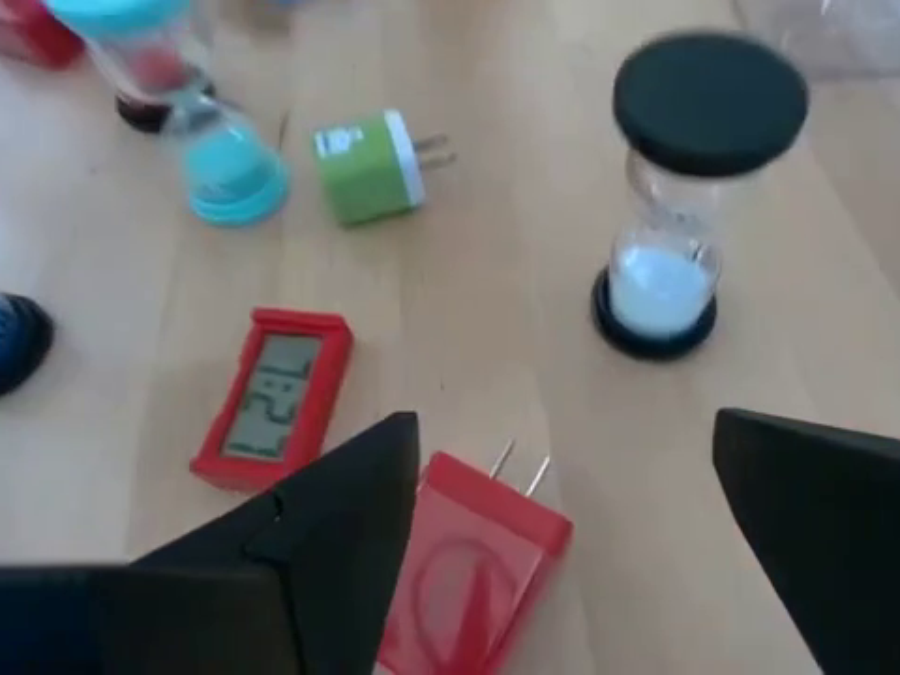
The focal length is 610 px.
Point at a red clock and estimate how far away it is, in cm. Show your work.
Location: (272, 398)
Edge pixels: (242, 491), (315, 312)
Size in pixels = √((315 - 242)² + (491 - 312)²) = 193 px
Physical size ≈ 6.5 cm
Distance = focal length × physical size / size in pixels = 610 × 6.5 / 193 = 20.5 cm
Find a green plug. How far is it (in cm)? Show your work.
Location: (366, 167)
Edge pixels: (372, 116), (399, 212)
Size in pixels = √((399 - 372)² + (212 - 116)²) = 100 px
Physical size ≈ 3.9 cm
Distance = focal length × physical size / size in pixels = 610 × 3.9 / 100 = 23.8 cm
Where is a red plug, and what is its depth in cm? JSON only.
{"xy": [464, 561], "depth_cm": 16.3}
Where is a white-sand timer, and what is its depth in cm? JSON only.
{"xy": [689, 207], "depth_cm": 16.2}
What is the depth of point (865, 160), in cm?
26.6
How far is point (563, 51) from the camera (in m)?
0.31
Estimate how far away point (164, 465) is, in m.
0.21
